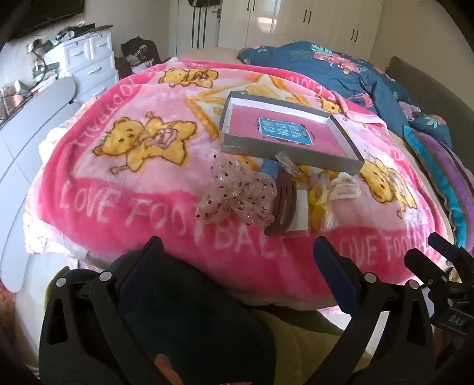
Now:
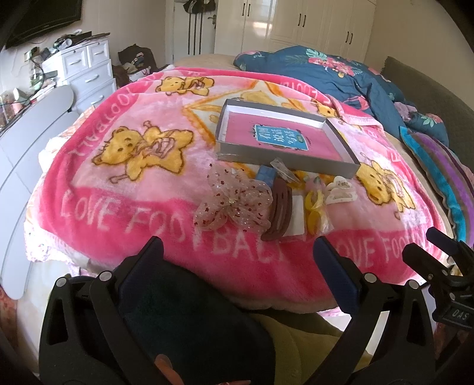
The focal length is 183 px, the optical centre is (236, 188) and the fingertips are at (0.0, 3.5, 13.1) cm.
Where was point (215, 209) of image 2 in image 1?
[218, 201]
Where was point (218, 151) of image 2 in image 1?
[221, 143]
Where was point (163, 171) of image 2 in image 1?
[165, 162]
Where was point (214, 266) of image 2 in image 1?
[216, 261]
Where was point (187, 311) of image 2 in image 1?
[190, 310]
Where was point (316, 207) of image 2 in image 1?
[320, 202]
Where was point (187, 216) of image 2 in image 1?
[189, 208]
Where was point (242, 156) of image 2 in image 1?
[246, 149]
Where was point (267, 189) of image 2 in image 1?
[271, 183]
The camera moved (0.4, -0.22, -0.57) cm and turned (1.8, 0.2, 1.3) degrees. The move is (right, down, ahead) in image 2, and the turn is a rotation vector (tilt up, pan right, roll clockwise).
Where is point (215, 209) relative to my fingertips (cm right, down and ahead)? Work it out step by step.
In image 1: (218, 201)
Lens distortion: small
With the camera's turn undone = (218, 201) rotated by (-1.8, -0.2, -1.3) degrees = (218, 207)
Disparity in x = 218 - 215 = 3 px, too small to triangulate
Depth by eye ≈ 21.9 cm
Right of the camera = (x - centre x) × depth / focal length = (215 - 236) × 21.9 / 183 = -2.5 cm
Down from the camera = (y - centre y) × depth / focal length = (209 - 188) × 21.9 / 183 = 2.5 cm
From the fingertips = (right, down, depth) - fingertips = (-2.5, 2.5, 21.9) - (0.0, 3.5, 13.1) = (-2.5, -1.0, 8.8) cm
Between the fingers? no
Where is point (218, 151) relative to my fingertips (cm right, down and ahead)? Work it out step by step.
In image 1: (221, 143)
Lens distortion: small
With the camera's turn undone = (221, 143) rotated by (-1.8, -0.2, -1.3) degrees = (220, 149)
Disparity in x = 220 - 218 = 2 px, too small to triangulate
Depth by eye ≈ 31.4 cm
Right of the camera ≈ -3.3 cm
Down from the camera ≈ -6.5 cm
From the fingertips = (right, down, depth) - fingertips = (-3.3, -6.5, 31.4) - (0.0, 3.5, 13.1) = (-3.3, -10.0, 18.3) cm
Between the fingers? no
